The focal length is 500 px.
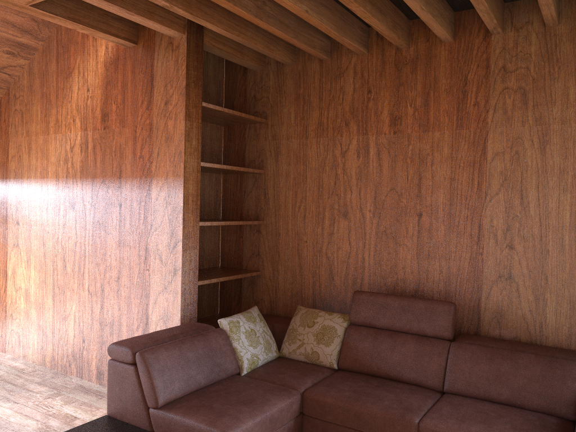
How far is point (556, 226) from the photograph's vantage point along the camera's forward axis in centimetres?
271

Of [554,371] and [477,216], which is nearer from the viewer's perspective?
[554,371]

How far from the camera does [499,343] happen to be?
2.71 m

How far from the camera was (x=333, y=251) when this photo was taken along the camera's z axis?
11.3 feet

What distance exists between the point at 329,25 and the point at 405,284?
1631 millimetres

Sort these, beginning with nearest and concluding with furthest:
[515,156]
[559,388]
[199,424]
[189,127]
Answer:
[199,424] < [559,388] < [515,156] < [189,127]

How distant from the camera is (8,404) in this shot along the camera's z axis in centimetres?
309

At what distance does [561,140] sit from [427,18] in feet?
3.21

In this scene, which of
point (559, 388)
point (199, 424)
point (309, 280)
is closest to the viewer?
point (199, 424)

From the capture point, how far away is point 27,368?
3766 millimetres

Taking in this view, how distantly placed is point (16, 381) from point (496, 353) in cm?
315

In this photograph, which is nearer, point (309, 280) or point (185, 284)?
point (185, 284)

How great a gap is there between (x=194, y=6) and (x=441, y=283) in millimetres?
2137

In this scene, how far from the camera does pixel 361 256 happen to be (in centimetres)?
332

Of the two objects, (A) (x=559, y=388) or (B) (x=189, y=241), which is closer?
(A) (x=559, y=388)

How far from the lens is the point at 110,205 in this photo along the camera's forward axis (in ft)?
11.1

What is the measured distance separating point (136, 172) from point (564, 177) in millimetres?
2545

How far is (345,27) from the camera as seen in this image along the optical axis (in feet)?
9.86

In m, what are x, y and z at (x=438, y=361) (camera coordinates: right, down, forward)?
(0.77, 0.78, 2.71)

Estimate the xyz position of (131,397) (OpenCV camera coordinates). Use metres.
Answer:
(-0.80, 0.87, 2.44)

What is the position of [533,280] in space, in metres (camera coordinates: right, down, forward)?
(1.32, 0.34, 2.77)

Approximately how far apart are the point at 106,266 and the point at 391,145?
208cm

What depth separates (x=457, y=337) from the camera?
283 centimetres
